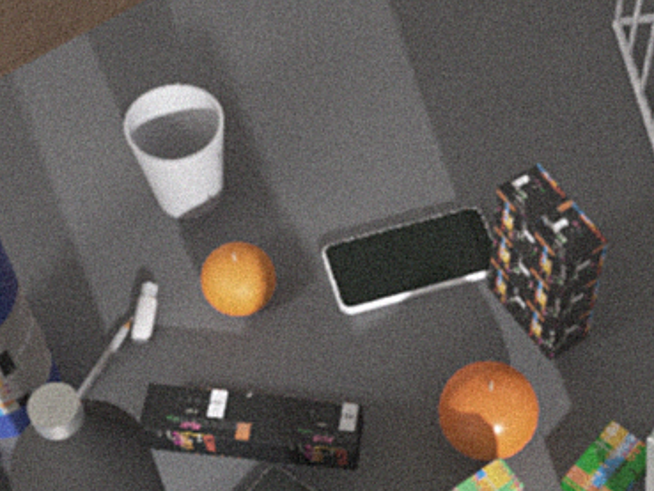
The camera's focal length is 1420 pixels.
Prompt: how far is point (638, 433) from the plug at (144, 314) in real life
Response: 43.2 cm.

Prompt: how far is point (571, 334) from point (89, 459) in real life
Response: 46.9 cm.

Prompt: how far is point (80, 165) from point (178, 424) in real life
Response: 31.1 cm.

